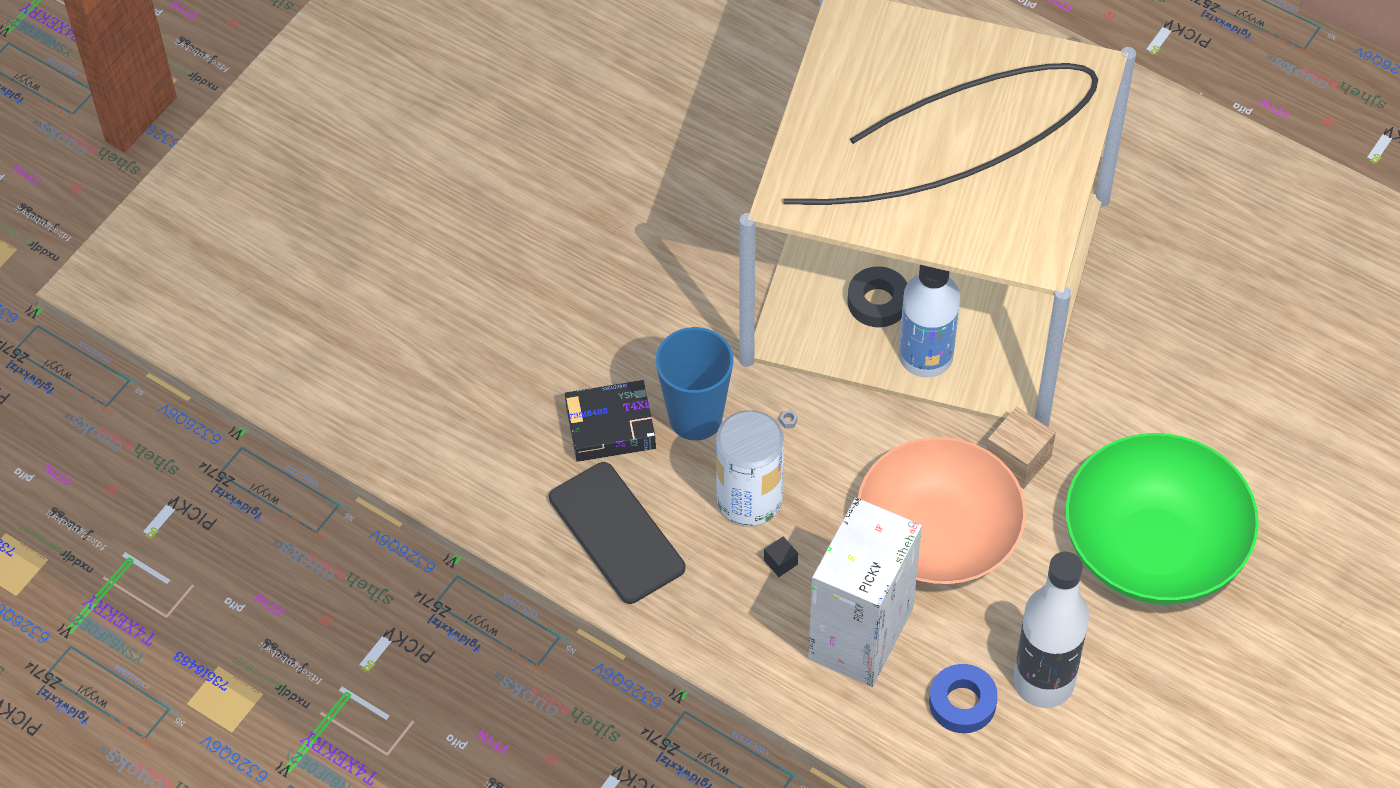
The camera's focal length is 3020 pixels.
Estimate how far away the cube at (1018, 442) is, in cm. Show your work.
Physical size ≈ 5.9 cm
Edges: (999, 426), (1043, 464)
Size in pixels = sqrt((1043 - 999)^2 + (464 - 426)^2) = 58 px
Depth = focal length * physical size / size in pixels = 3020 * 5.9 / 58 = 307.2 cm
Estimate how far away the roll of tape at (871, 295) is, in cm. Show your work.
Physical size ≈ 5.6 cm
Edges: (848, 292), (902, 300)
Size in pixels = sqrt((902 - 848)^2 + (300 - 292)^2) = 55 px
Depth = focal length * physical size / size in pixels = 3020 * 5.6 / 55 = 307.5 cm
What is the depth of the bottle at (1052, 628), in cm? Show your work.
Physical size ≈ 5.9 cm
Edges: (1022, 623), (1085, 635)
Size in pixels = sqrt((1085 - 1022)^2 + (635 - 623)^2) = 64 px
Depth = focal length * physical size / size in pixels = 3020 * 5.9 / 64 = 278.4 cm
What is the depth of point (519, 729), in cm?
377.0
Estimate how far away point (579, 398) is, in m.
3.076
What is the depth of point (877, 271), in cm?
315.3
